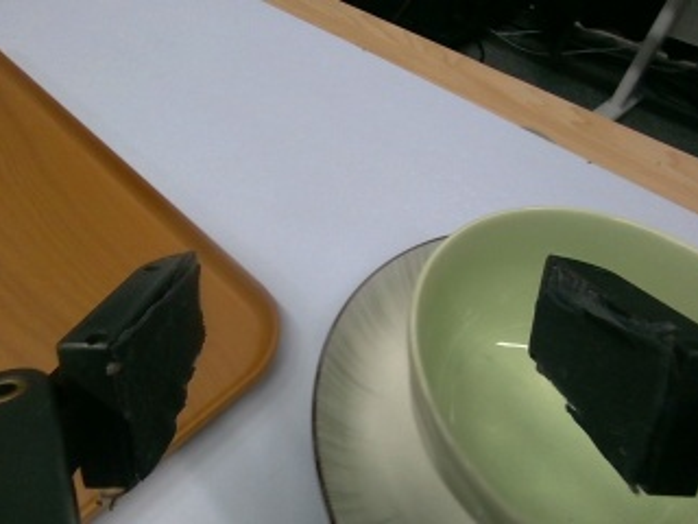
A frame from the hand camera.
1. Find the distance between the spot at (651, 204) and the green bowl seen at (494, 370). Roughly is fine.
18 cm
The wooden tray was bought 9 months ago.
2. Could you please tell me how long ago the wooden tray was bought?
9 months ago
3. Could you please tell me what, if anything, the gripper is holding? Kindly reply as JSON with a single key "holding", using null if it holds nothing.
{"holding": null}
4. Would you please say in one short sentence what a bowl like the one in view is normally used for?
It is normally used for holding or serving food.
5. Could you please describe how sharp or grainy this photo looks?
Slightly soft and grainy
